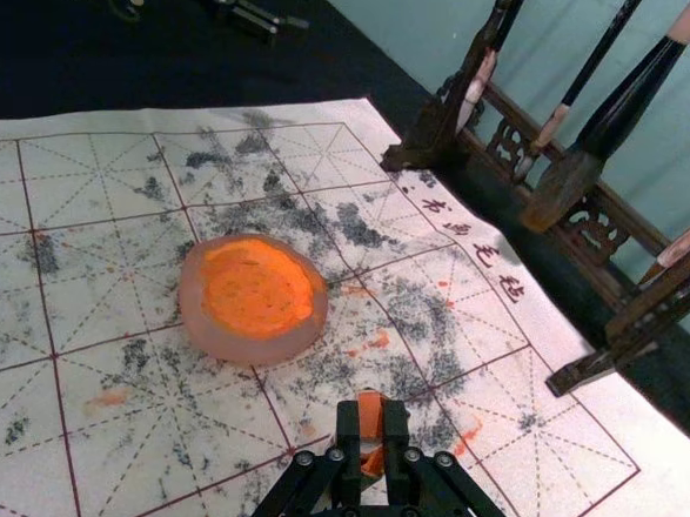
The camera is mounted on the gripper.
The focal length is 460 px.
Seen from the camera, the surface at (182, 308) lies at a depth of 278 mm.
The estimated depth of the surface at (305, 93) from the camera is 522 mm.
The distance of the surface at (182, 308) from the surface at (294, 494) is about 181 mm.
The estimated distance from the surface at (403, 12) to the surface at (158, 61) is 331 mm.
